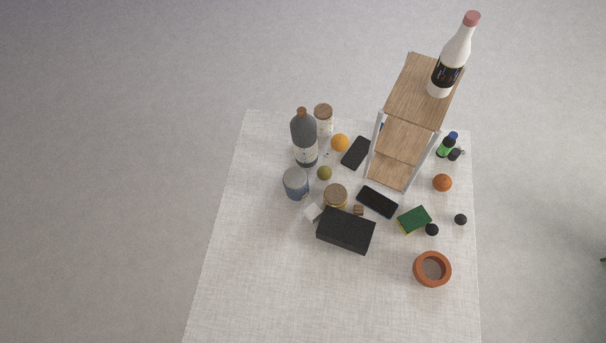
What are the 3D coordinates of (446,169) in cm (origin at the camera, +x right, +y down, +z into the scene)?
(53.0, -0.7, 123.6)

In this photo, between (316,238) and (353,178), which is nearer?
(316,238)

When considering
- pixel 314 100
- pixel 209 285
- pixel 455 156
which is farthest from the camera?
pixel 314 100

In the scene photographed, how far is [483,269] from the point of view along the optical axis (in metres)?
1.779

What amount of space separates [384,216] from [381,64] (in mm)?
1579

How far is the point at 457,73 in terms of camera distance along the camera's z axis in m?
0.790

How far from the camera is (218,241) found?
46.22 inches

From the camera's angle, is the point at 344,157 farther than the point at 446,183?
Yes

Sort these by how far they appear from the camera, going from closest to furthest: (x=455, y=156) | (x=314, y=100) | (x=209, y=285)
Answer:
(x=209, y=285)
(x=455, y=156)
(x=314, y=100)

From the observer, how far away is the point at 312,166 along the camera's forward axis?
127.3cm

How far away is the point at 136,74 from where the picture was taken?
251.3 cm

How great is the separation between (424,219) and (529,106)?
5.328ft

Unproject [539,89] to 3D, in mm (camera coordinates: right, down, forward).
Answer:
(1583, -548, 2238)

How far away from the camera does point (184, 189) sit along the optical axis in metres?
2.085

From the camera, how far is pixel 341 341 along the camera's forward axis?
3.338ft

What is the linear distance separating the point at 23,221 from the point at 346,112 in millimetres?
2151

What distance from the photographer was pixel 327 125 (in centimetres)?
124.9

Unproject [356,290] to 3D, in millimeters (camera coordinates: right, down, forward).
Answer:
(174, 384, 1077)

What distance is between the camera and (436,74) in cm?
81.6

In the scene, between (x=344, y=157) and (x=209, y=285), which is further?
(x=344, y=157)

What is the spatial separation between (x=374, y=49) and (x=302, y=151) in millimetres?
1648

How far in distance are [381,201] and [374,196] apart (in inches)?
1.27

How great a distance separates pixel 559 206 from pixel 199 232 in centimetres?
206.8
